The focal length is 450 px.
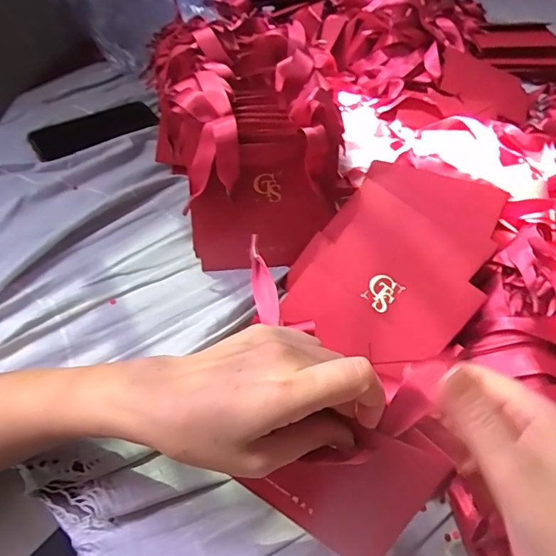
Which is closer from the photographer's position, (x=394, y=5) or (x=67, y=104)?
(x=67, y=104)

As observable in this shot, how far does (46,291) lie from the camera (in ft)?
1.433

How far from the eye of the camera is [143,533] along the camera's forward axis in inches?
12.42

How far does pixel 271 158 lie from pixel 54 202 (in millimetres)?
271

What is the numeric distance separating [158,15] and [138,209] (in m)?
0.473

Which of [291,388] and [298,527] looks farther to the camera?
[298,527]

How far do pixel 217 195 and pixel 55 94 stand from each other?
1.349ft

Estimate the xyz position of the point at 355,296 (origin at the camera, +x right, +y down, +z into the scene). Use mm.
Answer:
(71, 17, 408)

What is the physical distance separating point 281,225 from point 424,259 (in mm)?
146

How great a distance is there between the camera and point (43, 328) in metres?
0.410

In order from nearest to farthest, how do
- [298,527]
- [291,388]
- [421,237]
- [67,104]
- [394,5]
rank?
1. [291,388]
2. [298,527]
3. [421,237]
4. [67,104]
5. [394,5]

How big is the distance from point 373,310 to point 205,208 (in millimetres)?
186

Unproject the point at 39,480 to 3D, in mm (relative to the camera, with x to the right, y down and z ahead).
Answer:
(-179, 152, 335)

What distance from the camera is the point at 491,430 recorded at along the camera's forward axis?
0.208 meters

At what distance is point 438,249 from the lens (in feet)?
1.311

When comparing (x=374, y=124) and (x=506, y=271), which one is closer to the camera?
(x=506, y=271)

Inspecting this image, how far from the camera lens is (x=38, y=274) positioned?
44.8 cm

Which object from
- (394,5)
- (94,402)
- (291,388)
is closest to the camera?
(291,388)

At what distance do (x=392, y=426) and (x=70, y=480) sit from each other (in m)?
0.246

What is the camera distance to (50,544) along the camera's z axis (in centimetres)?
47.7

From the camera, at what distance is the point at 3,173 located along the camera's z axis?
538 millimetres

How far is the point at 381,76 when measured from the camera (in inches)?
27.30

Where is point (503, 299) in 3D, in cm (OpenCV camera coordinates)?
(20.3, 1.9, 40.1)
